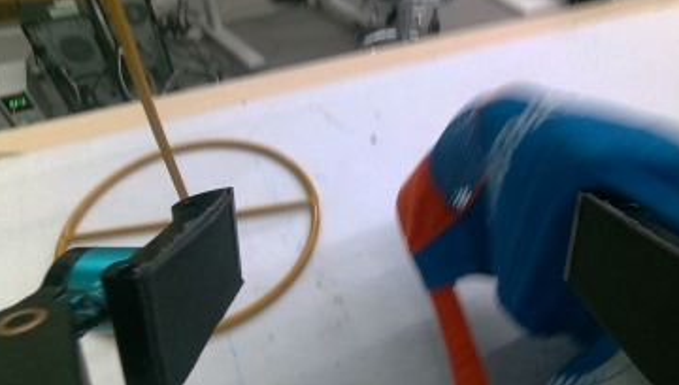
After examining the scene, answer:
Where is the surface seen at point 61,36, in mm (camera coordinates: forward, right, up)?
(1174, -779, 437)

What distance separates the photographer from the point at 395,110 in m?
0.356

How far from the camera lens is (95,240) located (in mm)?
255

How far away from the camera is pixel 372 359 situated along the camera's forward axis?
20.3 cm

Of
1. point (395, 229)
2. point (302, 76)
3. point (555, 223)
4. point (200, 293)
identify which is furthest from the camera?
point (302, 76)

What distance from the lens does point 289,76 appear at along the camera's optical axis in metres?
0.415

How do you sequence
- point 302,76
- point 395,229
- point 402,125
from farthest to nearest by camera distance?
1. point 302,76
2. point 402,125
3. point 395,229

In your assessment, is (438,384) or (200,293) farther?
(438,384)

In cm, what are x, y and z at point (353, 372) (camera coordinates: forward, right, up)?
(19.8, 0.7, -8.8)

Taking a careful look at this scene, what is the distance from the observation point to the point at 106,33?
4.154 ft

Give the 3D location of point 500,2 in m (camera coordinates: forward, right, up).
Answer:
(2.153, 0.876, 1.030)

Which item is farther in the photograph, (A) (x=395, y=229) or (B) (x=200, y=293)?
(A) (x=395, y=229)

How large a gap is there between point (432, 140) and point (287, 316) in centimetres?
18.4

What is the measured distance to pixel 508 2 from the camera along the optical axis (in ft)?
6.854

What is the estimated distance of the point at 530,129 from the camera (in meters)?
0.118

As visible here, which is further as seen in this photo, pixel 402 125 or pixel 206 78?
pixel 206 78

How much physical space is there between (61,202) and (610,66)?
523mm

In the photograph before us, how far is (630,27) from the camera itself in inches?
19.96

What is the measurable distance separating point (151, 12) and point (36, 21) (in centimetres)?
37.8

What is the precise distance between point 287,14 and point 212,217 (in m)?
2.130

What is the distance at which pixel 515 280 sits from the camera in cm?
14.1

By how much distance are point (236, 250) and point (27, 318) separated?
40 millimetres

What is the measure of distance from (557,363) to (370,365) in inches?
3.73
